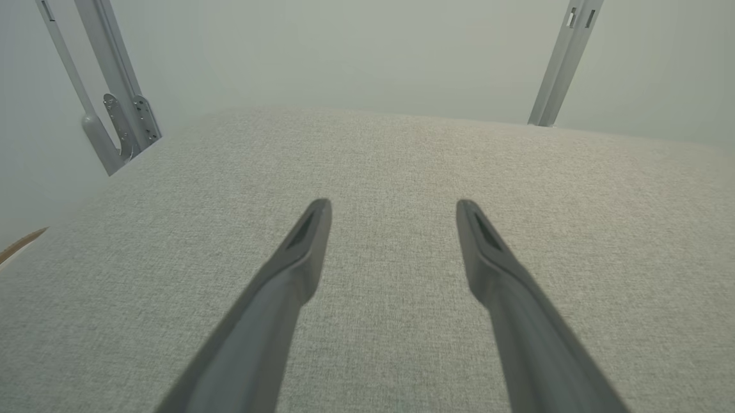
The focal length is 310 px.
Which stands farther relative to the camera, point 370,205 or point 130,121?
point 130,121

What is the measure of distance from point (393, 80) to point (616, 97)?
20.85 inches

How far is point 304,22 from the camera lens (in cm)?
63.9

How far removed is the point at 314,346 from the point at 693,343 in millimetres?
235

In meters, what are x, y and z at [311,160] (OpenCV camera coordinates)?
(-0.057, -0.048, 0.322)

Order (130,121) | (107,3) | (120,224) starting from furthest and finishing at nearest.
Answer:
(130,121) → (107,3) → (120,224)

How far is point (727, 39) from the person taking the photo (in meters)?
0.574

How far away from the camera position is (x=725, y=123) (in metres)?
0.688

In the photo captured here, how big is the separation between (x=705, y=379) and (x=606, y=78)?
28.43 inches

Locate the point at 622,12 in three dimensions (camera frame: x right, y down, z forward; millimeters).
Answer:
(522, -398, 574)

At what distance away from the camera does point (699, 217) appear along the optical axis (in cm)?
26.5

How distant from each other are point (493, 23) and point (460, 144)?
424 mm

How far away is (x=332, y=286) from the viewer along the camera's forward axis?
20.9 cm

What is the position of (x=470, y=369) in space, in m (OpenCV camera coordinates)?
(0.057, 0.091, 0.173)

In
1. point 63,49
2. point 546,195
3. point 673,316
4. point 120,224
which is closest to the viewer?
point 673,316

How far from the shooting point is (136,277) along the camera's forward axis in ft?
0.700

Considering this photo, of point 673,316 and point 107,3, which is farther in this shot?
point 107,3

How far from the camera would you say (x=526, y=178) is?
0.303 meters

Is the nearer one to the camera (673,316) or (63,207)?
(673,316)

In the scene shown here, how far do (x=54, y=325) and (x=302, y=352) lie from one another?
0.500ft

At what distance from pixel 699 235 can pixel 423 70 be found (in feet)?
1.883

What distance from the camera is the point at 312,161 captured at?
320 millimetres

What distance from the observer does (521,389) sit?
0.201 feet
